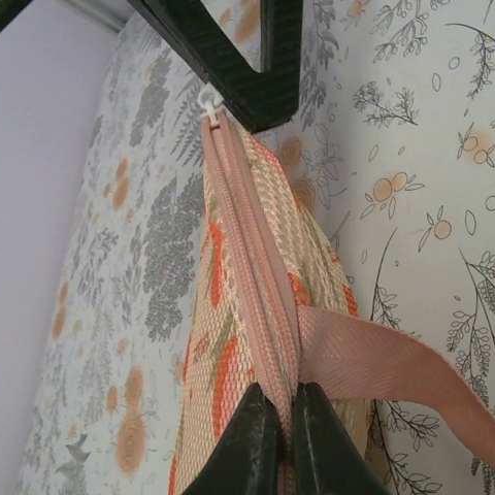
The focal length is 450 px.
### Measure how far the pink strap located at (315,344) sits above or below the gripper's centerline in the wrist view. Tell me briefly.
A correction of 0.013 metres up.

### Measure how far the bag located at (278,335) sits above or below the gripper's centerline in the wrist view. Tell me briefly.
A correction of 0.019 metres up.

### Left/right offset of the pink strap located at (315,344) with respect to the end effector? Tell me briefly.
From here, 0.006 metres to the right.

